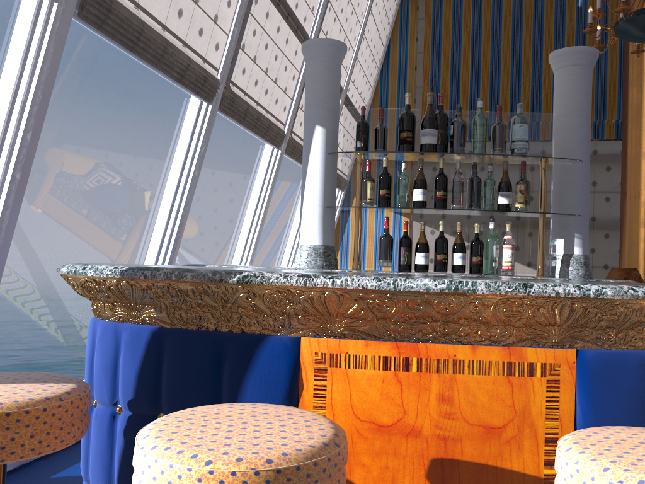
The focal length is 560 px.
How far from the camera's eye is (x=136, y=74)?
2485 centimetres

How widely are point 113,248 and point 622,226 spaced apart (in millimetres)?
21915

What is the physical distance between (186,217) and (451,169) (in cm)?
197

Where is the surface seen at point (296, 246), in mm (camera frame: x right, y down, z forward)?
(-463, -22, 6777)

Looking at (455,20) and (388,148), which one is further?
(455,20)

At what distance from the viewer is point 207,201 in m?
26.5

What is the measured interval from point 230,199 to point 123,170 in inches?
204

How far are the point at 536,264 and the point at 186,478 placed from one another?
7.43 ft

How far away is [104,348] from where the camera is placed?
1.62 meters

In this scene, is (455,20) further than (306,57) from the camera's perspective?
Yes

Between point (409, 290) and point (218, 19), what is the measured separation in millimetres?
2932

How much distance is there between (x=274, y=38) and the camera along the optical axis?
4.51 m

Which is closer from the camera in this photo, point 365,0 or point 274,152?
point 274,152

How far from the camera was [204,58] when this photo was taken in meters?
3.59

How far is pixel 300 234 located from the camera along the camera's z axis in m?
2.78

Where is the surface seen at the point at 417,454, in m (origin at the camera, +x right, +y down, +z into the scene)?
(0.21, 0.52, 1.41)

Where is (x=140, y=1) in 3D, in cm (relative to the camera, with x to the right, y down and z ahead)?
(-100, -126, 287)

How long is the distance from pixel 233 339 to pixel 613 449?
36.0 inches

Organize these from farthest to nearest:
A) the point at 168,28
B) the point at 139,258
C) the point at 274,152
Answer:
1. the point at 139,258
2. the point at 274,152
3. the point at 168,28

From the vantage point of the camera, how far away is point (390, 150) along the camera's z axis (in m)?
2.79

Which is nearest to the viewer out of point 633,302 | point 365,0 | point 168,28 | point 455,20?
point 633,302

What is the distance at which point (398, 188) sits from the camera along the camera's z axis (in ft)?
8.71

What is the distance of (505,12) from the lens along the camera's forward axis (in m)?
7.70
